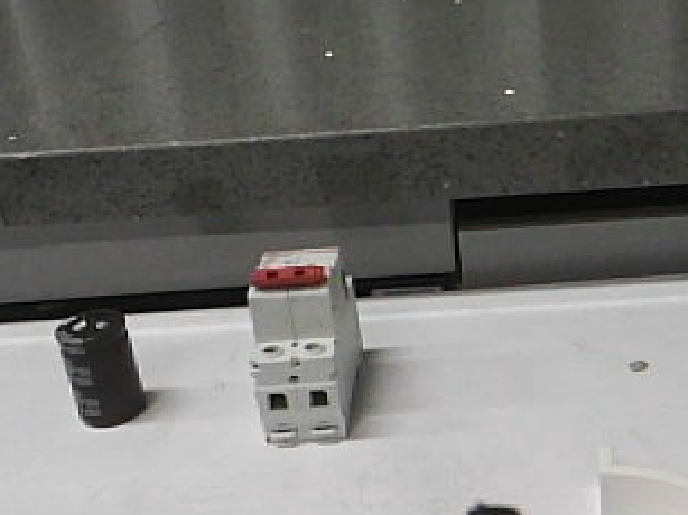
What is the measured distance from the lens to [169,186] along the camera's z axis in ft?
1.868

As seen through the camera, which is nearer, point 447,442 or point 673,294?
point 447,442

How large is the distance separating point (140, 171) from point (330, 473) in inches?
7.75

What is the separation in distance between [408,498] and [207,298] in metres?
0.221

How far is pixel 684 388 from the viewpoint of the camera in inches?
18.70

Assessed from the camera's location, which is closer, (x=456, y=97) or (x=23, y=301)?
(x=456, y=97)

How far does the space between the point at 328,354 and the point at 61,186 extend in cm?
19.0

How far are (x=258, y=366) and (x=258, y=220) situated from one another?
5.48 inches

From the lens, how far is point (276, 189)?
565mm

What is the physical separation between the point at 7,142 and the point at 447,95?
0.228 m

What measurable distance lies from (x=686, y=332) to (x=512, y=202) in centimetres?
12.0

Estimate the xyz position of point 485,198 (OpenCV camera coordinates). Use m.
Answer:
(0.076, -0.032, 0.589)

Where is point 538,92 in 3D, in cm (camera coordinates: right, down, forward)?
(10.2, -8.6, 57.4)

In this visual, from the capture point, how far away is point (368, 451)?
0.468m

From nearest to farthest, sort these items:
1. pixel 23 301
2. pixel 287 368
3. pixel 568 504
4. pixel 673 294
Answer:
pixel 568 504, pixel 287 368, pixel 673 294, pixel 23 301

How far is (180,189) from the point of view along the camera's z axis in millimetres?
569

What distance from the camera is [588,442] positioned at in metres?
0.449

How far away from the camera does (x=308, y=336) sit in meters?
0.474

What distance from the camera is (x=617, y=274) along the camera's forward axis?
0.580 m

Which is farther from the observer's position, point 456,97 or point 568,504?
point 456,97

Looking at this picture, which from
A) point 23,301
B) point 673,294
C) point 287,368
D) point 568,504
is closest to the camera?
point 568,504

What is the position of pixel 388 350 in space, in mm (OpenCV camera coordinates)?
(22, 46, 544)

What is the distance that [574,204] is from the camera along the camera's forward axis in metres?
0.579
